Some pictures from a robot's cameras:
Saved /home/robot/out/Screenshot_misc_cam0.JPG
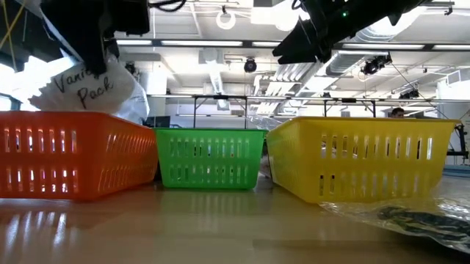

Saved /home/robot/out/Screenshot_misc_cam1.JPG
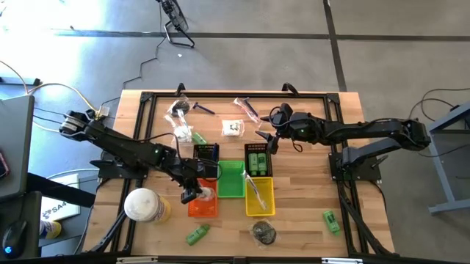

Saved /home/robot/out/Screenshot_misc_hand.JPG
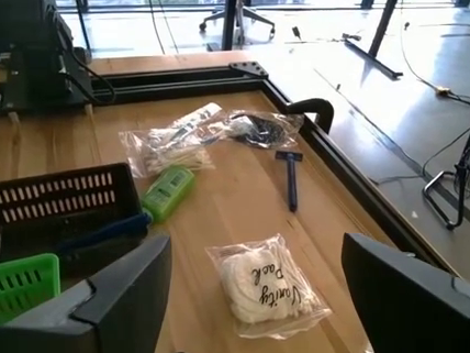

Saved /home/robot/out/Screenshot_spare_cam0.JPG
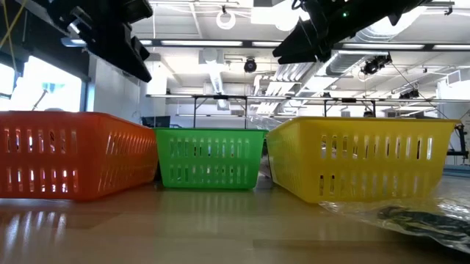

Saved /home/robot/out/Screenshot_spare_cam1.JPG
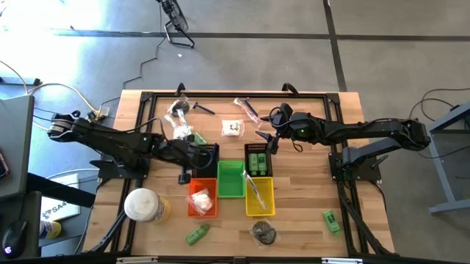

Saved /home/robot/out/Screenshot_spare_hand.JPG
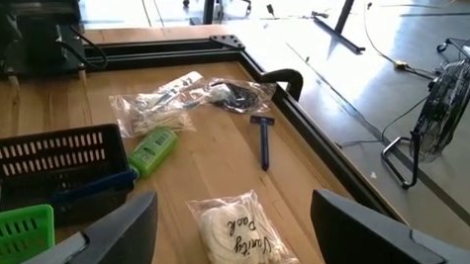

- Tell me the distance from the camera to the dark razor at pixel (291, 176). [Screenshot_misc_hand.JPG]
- Roughly 47.2 cm.
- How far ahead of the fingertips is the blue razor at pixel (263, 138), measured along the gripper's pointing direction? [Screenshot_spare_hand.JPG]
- Roughly 35.1 cm.
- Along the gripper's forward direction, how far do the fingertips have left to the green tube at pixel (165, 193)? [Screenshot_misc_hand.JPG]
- Roughly 28.6 cm.
